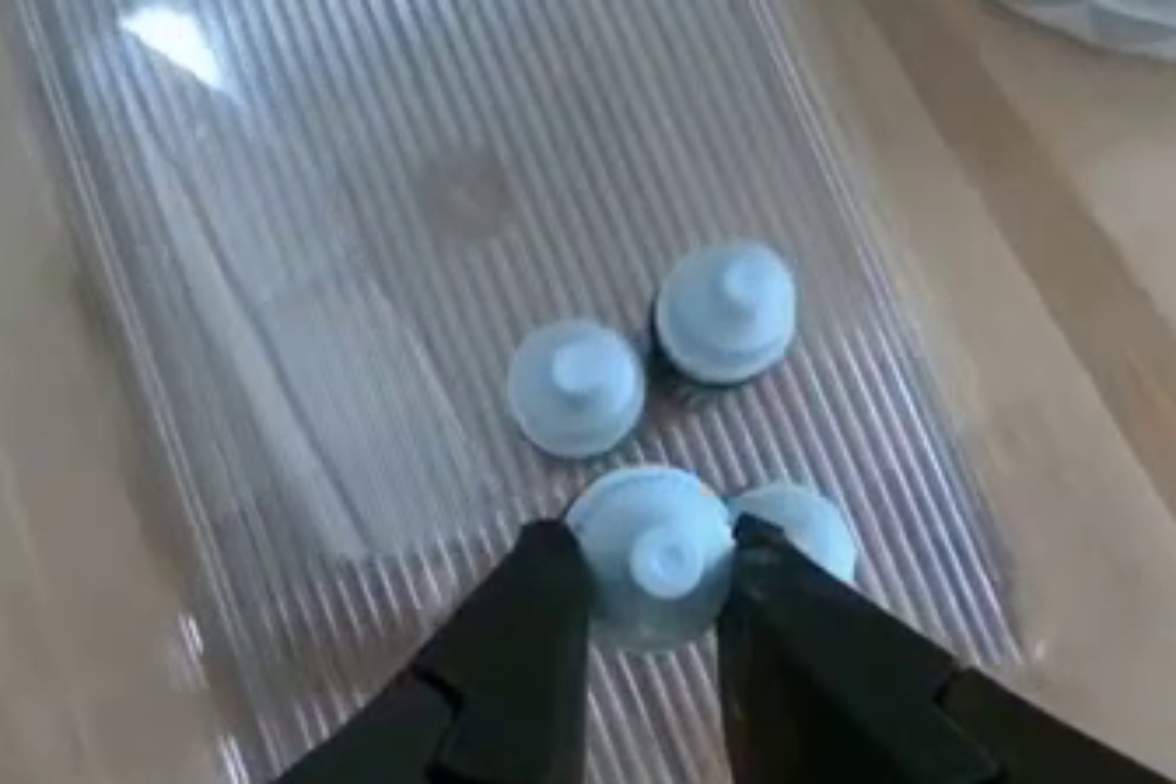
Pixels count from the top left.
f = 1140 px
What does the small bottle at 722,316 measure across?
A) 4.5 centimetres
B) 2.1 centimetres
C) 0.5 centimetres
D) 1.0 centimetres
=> B
